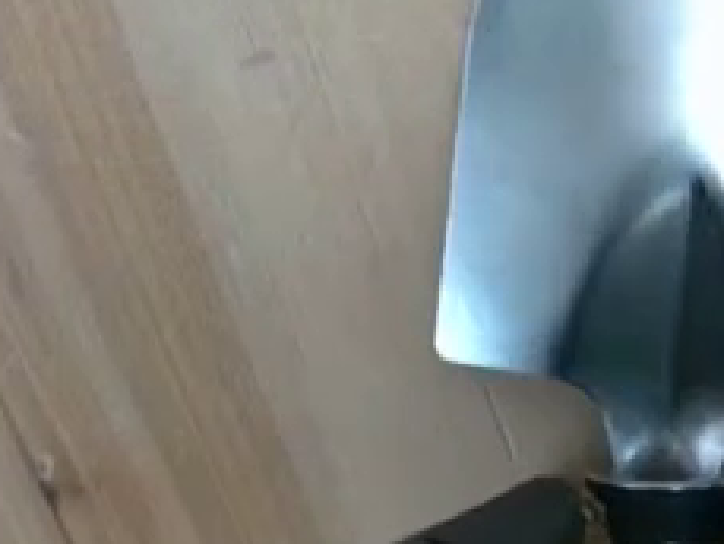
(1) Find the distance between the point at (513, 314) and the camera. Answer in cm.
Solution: About 9.5 cm.
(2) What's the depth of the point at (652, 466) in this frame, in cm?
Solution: About 9.0 cm.
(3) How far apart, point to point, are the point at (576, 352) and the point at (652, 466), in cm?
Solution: About 1.3 cm.
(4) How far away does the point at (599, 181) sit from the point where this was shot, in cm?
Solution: About 9.1 cm.
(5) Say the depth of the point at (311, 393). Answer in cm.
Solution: About 10.6 cm.
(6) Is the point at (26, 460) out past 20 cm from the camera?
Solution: No.
